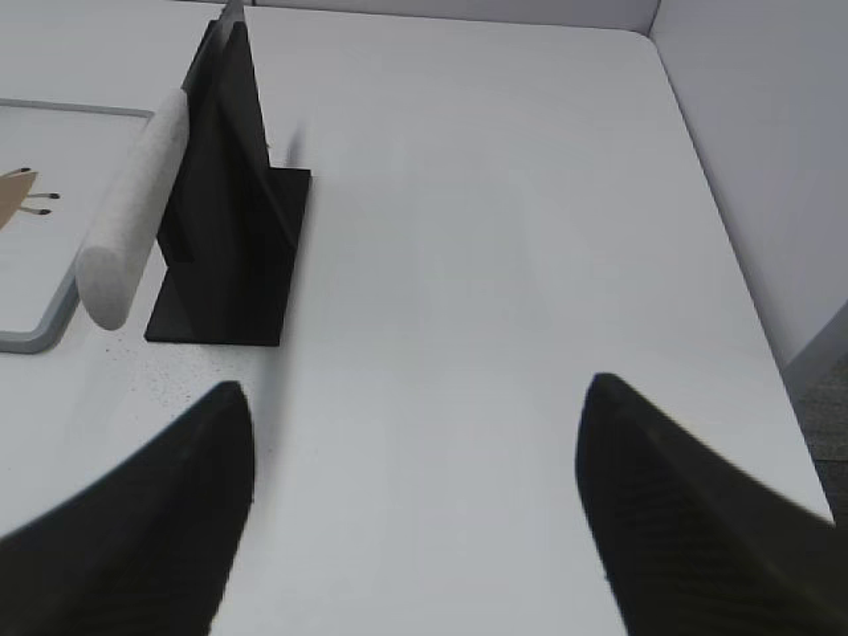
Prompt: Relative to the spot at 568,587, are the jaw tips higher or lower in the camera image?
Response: higher

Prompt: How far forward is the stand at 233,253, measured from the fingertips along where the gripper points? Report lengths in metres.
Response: 0.268 metres

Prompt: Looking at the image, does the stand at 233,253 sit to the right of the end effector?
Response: no

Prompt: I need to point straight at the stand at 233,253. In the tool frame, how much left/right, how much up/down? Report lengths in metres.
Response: left 0.107 metres, then down 0.066 metres

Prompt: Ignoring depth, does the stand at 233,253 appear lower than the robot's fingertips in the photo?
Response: no

